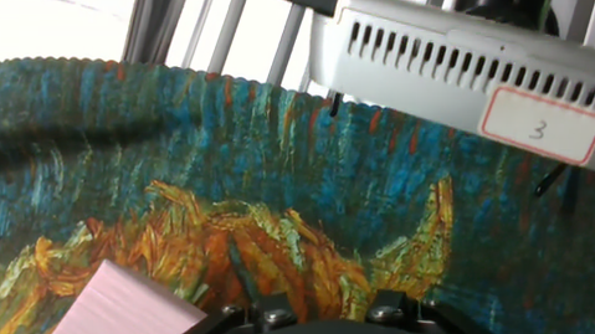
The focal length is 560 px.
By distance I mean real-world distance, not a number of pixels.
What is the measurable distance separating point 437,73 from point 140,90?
24.7 cm

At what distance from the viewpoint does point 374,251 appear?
0.313m

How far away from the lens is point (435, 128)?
31.0cm

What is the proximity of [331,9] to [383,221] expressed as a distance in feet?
0.639

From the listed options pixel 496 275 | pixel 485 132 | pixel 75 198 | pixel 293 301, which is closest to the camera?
pixel 485 132

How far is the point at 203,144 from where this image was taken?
1.144ft

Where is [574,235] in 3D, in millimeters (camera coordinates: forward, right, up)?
(282, 143, -35)

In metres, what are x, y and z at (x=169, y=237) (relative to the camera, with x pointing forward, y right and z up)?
(0.348, -0.077, -0.042)

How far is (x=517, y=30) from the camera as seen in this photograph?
12.3cm

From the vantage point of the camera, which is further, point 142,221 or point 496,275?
point 142,221

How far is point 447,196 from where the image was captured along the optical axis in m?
0.304

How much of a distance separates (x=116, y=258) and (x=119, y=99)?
0.097 meters

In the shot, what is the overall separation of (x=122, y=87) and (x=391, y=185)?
0.169 m

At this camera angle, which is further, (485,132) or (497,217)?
(497,217)

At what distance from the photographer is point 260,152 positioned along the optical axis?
1.112ft

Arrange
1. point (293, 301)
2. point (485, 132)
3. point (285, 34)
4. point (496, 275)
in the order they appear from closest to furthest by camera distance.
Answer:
point (485, 132)
point (496, 275)
point (293, 301)
point (285, 34)

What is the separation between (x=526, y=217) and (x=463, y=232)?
3.3cm

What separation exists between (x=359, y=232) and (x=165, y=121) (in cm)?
13.6

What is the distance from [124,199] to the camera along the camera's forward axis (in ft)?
1.174

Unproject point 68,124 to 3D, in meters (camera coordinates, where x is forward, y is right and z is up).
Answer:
(0.344, -0.134, 0.025)

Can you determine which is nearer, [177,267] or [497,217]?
[497,217]

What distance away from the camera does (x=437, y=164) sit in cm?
30.8

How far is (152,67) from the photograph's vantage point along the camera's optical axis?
341 millimetres
